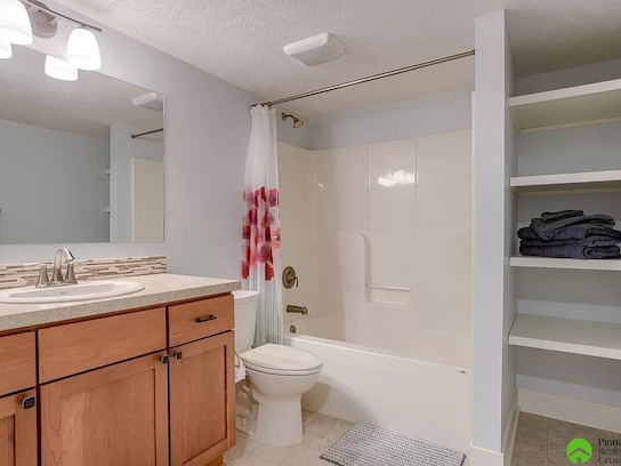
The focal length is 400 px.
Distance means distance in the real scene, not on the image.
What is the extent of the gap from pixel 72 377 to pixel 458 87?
2852 millimetres

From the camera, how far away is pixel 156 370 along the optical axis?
1517 mm

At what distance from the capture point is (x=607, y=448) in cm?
218

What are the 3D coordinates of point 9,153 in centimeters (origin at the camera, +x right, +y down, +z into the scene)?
(-127, -33, 161)

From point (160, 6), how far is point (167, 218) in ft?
3.50

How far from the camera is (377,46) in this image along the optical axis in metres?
2.21

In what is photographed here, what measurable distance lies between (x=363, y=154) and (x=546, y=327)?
1.80 meters

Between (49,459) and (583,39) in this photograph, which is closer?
(49,459)

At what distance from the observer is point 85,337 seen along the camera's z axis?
1.28 meters

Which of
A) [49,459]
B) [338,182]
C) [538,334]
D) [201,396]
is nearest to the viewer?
[49,459]

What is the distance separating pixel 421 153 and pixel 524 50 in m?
0.96

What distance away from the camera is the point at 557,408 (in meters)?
2.54

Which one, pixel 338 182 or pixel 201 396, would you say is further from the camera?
pixel 338 182

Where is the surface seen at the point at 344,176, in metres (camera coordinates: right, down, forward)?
(0.28, -0.49, 3.43)

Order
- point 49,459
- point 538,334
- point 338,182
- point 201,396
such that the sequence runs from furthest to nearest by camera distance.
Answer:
point 338,182
point 538,334
point 201,396
point 49,459

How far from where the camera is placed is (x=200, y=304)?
1707mm

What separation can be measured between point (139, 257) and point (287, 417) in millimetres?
1173

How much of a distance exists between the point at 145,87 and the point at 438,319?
248cm

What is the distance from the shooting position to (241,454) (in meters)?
2.04

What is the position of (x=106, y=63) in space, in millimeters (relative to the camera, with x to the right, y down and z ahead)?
(-1024, -851, 1947)

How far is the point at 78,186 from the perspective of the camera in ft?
6.04

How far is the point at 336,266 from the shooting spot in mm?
3455

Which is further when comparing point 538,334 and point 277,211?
point 277,211
